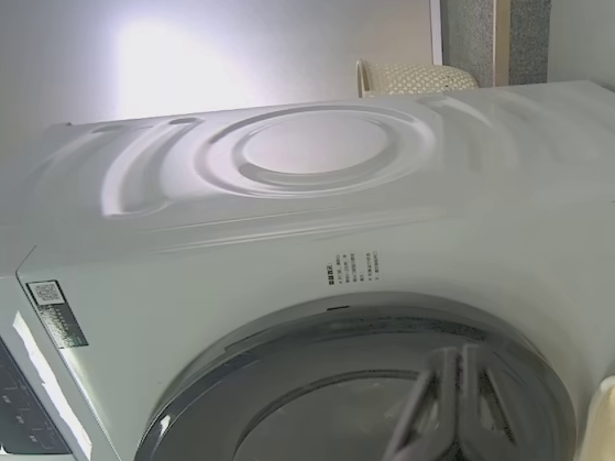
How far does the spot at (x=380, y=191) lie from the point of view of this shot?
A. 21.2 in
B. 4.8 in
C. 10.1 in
A
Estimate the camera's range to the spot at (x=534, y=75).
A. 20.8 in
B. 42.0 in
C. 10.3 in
B
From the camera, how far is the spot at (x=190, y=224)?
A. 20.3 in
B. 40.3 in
A
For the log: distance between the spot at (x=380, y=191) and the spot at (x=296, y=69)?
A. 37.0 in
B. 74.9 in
A
